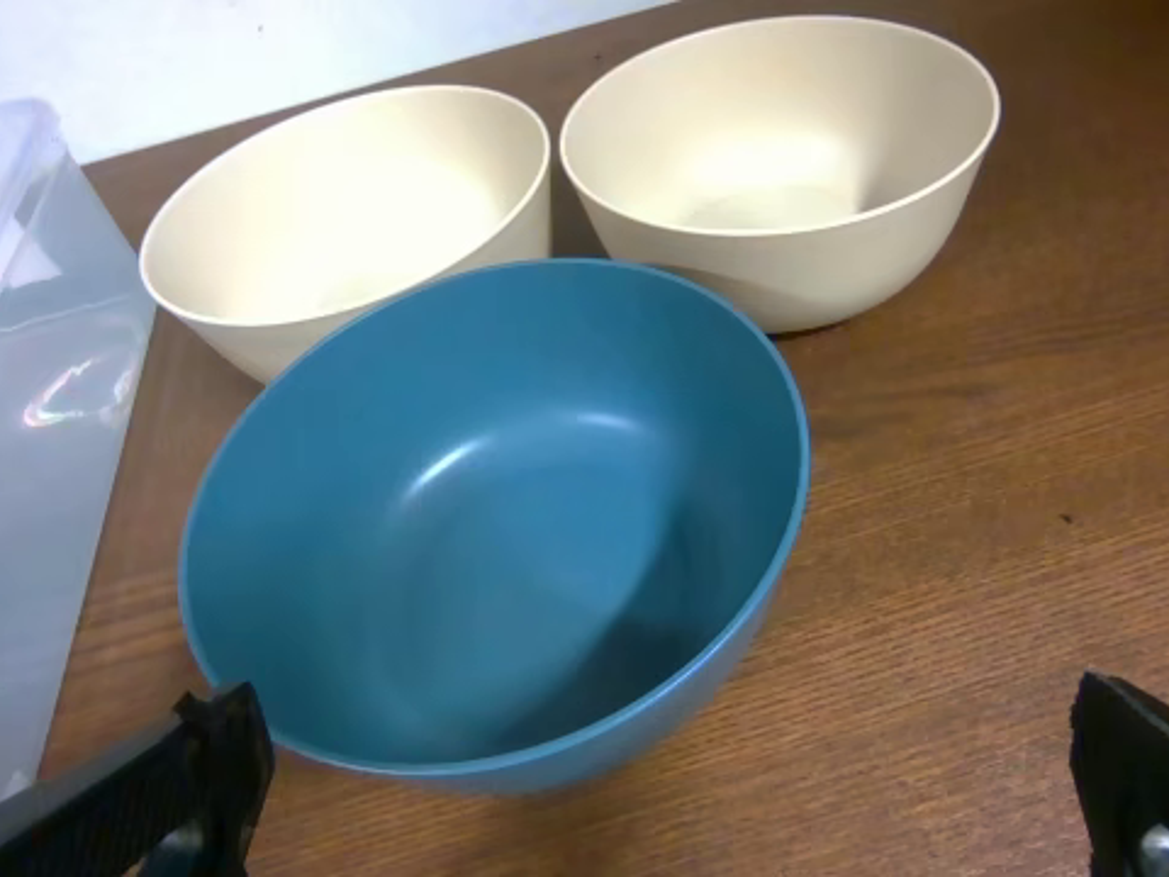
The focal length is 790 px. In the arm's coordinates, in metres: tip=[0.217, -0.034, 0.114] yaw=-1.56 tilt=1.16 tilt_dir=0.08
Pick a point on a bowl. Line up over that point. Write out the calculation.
Bowl: at (778, 144)
Going straight down, the gripper lands: below the picture
Error right in the picture ≈ 0.047 m
Error up in the picture ≈ 0.326 m
Picture right, in the arm's axes = (cos(yaw), sin(yaw)) = (cos(-1.56), sin(-1.56)) = (0.011, -1.000)
Picture up, in the arm's axes = (-sin(yaw), cos(yaw)) = (1.000, 0.011)
Move = error right * picture right + error up * picture up = 0.047 * (0.011, -1.000) + 0.326 * (1.000, 0.011) = (0.327, -0.043) m
Target = tip + move = (0.217, -0.034) + (0.327, -0.043) = (0.544, -0.077) m
Length of the move = sqrt(0.327^2 + (-0.043)^2) = 0.330 m
Lined up before the move (within 0.02 m)? 0.330 >= 0.02, so no
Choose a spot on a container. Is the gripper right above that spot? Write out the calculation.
Container: at (13, 305)
Going straight down, the gripper lands: below the picture
Error right in the picture ≈ -0.241 m
Error up in the picture ≈ 0.185 m
Picture right, in the arm's axes = (cos(yaw), sin(yaw)) = (cos(-1.56), sin(-1.56)) = (0.011, -1.000)
Picture up, in the arm's axes = (-sin(yaw), cos(yaw)) = (1.000, 0.011)
Move = error right * picture right + error up * picture up = -0.241 * (0.011, -1.000) + 0.185 * (1.000, 0.011) = (0.182, 0.243) m
Target = tip + move = (0.217, -0.034) + (0.182, 0.243) = (0.399, 0.209) m
Length of the move = sqrt(0.182^2 + 0.243^2) = 0.304 m
Lined up (within 0.02 m)? 0.304 >= 0.02, so no
